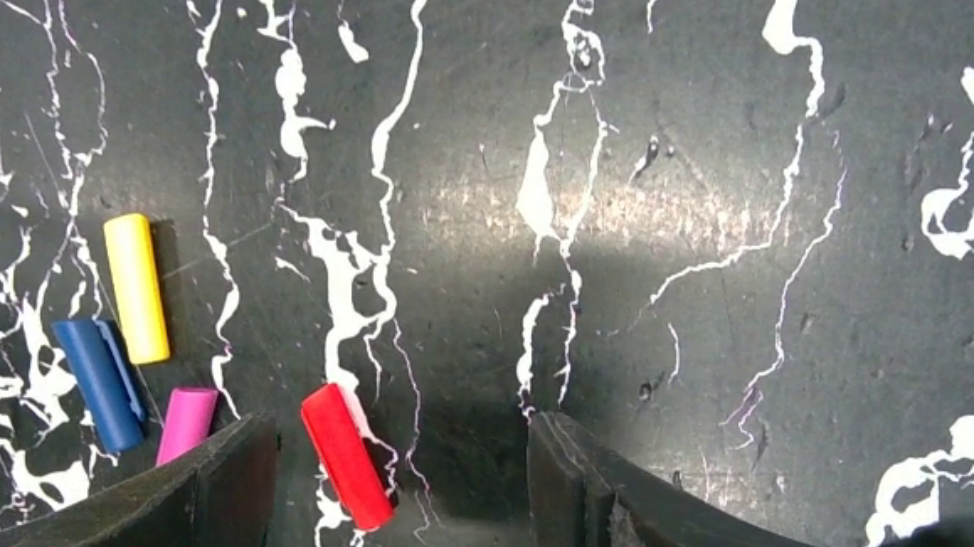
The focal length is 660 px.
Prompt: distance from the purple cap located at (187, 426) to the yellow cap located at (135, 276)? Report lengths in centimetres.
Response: Approximately 4.5 centimetres.

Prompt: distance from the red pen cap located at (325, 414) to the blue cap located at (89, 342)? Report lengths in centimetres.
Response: Approximately 7.5 centimetres.

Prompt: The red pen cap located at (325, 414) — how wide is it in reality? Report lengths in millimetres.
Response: About 12 millimetres.

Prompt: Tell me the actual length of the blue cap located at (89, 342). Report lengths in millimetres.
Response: Maybe 40 millimetres.

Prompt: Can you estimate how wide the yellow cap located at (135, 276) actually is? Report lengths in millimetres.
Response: roughly 12 millimetres

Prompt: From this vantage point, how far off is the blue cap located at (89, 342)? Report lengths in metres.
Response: I'd say 0.192 metres.

